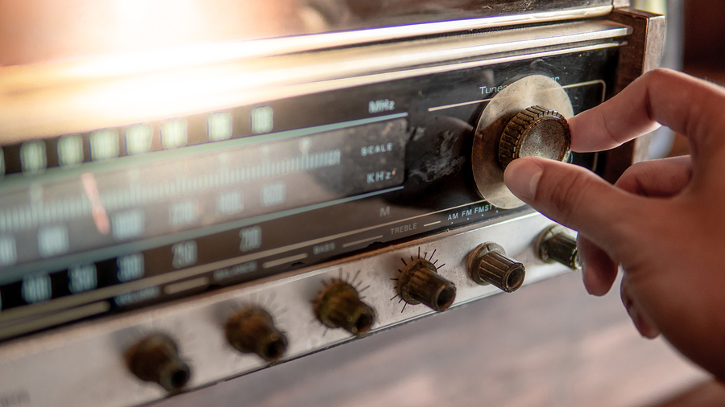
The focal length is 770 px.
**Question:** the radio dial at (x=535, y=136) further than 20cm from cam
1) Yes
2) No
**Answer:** 1

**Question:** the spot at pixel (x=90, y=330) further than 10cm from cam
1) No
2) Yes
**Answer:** 2

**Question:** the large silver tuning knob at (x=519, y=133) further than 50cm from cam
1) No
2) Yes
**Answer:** 1

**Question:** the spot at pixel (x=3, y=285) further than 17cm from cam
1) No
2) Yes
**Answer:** 2

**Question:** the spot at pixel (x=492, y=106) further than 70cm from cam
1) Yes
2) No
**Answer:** 2

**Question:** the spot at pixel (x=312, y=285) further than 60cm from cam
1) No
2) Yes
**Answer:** 1

